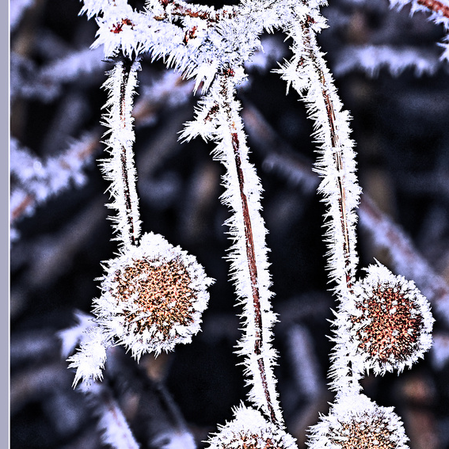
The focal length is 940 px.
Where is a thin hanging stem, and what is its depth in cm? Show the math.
Pixel: (123, 152)
Opposite edges: (120, 59), (126, 246)
Apparent size = √((126 − 120)² + (246 − 59)²) = 187 px
Physical size ≈ 4.3 cm
Distance from the camera = focal length × physical size ÷ apparent size = 940 × 4.3 ÷ 187 = 21.6 cm
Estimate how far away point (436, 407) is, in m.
0.26
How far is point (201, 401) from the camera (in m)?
0.26
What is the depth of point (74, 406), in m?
0.26
